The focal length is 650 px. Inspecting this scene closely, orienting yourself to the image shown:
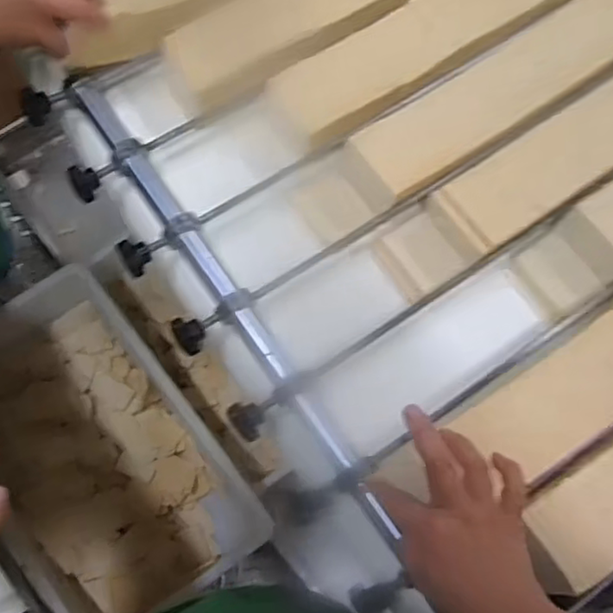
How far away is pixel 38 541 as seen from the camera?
1082 mm

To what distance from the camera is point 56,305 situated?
127.8 cm

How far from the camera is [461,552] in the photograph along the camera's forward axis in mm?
457

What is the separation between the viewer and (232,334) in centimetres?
60.0

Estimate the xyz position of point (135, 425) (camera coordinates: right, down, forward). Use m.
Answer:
(-0.344, 0.238, 1.225)

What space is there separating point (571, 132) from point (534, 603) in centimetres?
47.5

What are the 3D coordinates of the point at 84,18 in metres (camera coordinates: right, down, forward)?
(-0.208, -0.258, 0.605)

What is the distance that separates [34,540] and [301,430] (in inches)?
30.59

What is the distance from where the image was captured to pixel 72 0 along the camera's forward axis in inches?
23.35

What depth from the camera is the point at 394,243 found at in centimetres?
68.6

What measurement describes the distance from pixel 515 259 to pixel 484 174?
0.289 ft

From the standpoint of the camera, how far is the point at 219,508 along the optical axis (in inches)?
48.50

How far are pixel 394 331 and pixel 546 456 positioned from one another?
6.76 inches

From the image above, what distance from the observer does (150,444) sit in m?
1.224

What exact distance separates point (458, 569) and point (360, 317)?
0.844 feet

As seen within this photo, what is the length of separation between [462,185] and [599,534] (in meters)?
0.337

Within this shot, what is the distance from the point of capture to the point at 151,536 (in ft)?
3.856

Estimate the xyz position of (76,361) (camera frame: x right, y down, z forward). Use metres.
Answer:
(-0.473, 0.113, 1.255)
